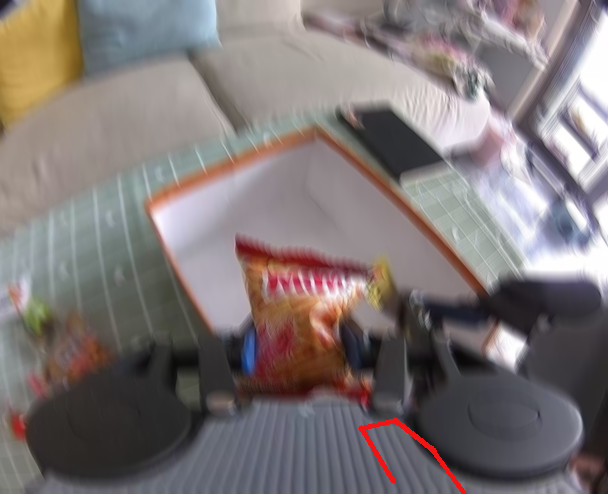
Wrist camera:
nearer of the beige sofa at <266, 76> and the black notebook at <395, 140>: The black notebook
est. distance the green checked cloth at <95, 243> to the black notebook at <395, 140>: 20 inches
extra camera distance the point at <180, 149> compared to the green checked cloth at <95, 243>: 5 inches
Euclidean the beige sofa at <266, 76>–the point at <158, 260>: 20 inches
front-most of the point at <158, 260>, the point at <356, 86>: The point at <158, 260>
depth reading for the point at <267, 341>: 5 inches
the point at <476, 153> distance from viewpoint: 46 inches
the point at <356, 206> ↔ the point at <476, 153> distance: 49 inches
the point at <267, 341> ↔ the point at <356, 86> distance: 26 inches
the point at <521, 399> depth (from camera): 2 inches
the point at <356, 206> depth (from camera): 13 inches
